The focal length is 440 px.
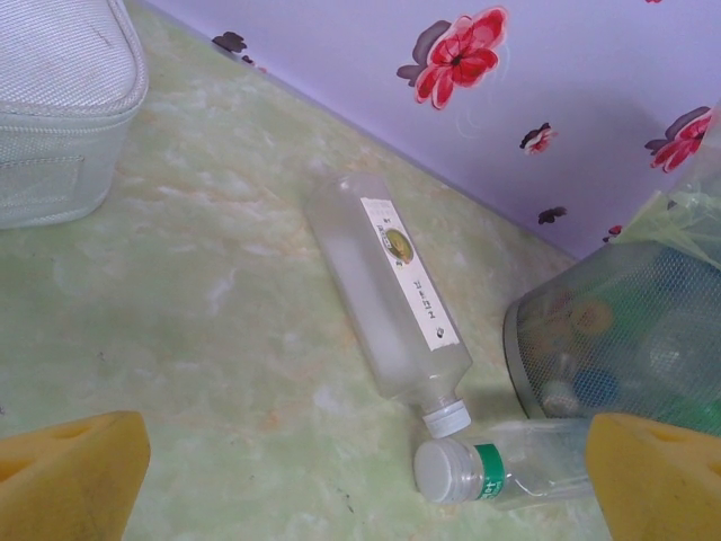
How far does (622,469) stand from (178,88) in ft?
1.262

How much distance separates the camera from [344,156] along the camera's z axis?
0.449 m

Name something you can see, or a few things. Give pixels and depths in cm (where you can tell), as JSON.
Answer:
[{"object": "crinkled glossy film liner", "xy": [682, 186]}, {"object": "small white-capped bottle", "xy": [496, 471], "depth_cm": 29.3}, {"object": "long square-sided clear bottle", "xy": [389, 293]}, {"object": "white rounded box", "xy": [56, 102], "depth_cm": 17.9}]

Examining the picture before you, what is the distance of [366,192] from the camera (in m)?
0.340

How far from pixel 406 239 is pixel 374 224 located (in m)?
0.030

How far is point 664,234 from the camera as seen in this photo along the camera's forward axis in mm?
330

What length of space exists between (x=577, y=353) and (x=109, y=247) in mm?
365

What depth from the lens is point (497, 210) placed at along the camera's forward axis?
0.629 meters

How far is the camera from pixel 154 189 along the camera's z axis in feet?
0.973

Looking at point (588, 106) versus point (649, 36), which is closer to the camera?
point (649, 36)

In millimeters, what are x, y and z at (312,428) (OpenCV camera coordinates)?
(-30, 100, 278)

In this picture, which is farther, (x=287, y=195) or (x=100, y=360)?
(x=287, y=195)

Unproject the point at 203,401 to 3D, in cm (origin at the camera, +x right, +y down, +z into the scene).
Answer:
(-8.8, 7.4, 24.7)

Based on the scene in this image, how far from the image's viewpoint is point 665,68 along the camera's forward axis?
1.558 feet

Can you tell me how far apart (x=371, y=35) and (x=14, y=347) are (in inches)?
15.80

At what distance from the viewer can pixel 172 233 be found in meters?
0.289

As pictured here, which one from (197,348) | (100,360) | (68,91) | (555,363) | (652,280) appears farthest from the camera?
(555,363)

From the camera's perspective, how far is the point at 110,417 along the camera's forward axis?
0.285 ft
